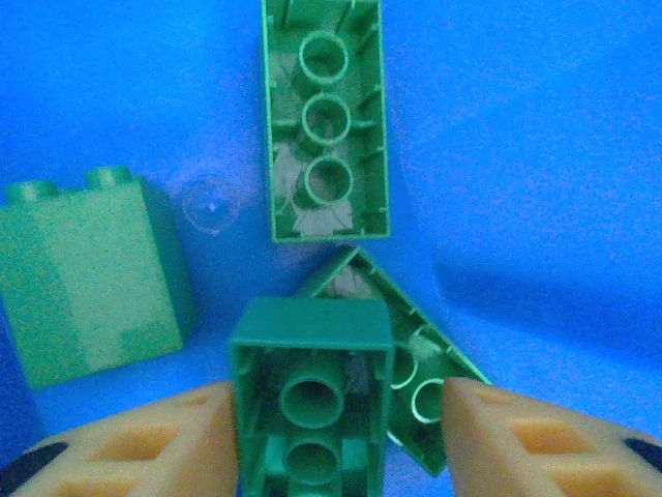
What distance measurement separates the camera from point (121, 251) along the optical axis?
0.09m

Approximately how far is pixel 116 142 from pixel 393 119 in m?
0.08

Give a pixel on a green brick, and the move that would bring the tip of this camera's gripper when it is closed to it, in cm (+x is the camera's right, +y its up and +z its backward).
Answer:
[311,362], offset (-0.6, 1.2, 1.2)

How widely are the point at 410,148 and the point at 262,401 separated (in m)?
0.09

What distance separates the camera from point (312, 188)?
12.0 cm

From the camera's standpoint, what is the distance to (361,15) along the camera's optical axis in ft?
0.37

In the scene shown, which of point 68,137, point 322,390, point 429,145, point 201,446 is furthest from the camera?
point 429,145

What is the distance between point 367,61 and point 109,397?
118mm

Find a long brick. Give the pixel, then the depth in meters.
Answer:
[326,124], 0.117 meters

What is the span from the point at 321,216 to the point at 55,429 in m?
0.10

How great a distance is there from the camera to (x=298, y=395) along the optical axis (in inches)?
3.39

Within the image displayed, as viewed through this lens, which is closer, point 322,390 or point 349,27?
point 322,390

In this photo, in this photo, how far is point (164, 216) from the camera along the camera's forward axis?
10.4 cm

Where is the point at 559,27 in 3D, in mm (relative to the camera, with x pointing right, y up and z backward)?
(75, 75, -135)

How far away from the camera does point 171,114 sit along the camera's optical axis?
0.12m

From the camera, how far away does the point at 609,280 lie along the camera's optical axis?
0.483 feet

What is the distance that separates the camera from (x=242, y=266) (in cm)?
12.1

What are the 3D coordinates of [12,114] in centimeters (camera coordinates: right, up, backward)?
(-8.6, 3.6, -10.6)
